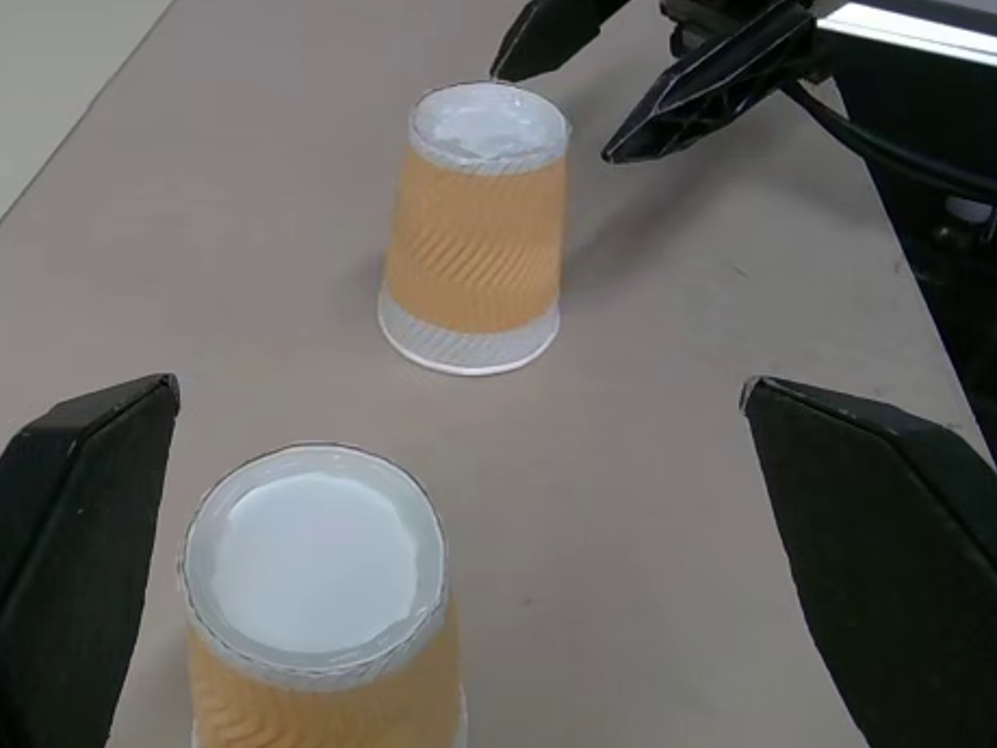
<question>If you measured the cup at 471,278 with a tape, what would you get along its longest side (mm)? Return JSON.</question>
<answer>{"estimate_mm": 101}</answer>
